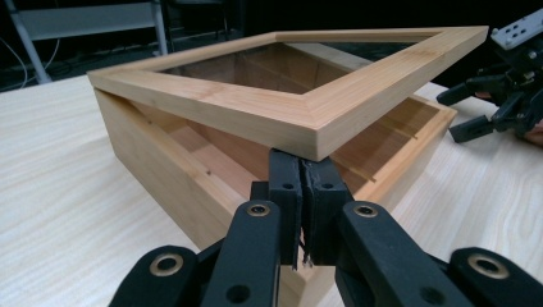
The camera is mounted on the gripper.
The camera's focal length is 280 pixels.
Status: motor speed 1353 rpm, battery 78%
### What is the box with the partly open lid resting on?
It is resting on a pale table with a wood-grain surface.

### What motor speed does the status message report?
1353 rpm

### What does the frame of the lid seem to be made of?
It seems to be made of light-coloured wood, possibly bamboo.

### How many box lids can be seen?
One.

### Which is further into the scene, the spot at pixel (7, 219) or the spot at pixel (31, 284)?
the spot at pixel (7, 219)

